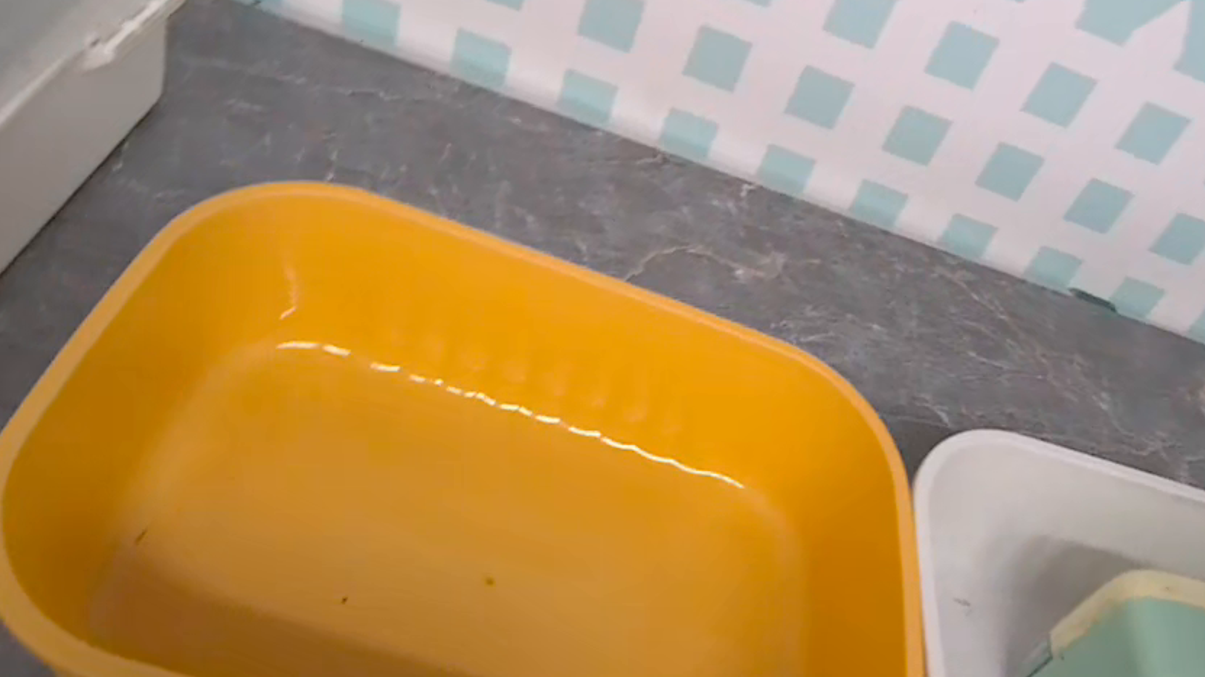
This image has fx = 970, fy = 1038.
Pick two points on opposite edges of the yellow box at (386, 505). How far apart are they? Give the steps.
Real span ~ 24.5 cm
Edge pixels: (19, 409), (920, 645)
Span in the image = sqrt((920 - 19)**2 + (645 - 409)**2) = 931 px
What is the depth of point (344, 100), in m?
0.449
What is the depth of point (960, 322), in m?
0.515
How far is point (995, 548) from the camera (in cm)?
38.3
